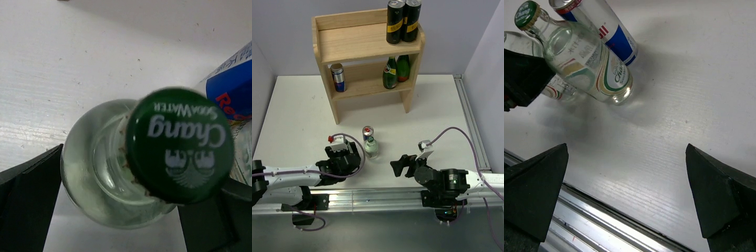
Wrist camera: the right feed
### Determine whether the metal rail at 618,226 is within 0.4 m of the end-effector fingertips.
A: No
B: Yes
B

